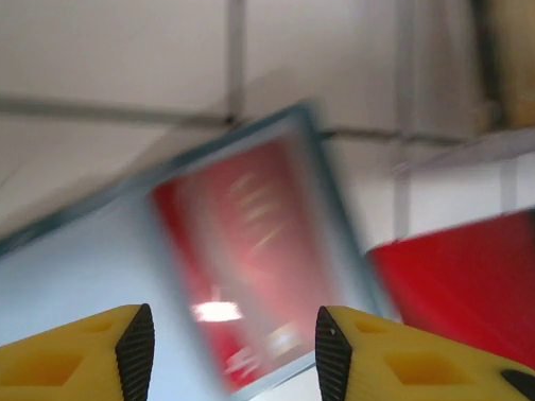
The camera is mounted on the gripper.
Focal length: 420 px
Width-wise, the red credit card comes in at 5.6cm.
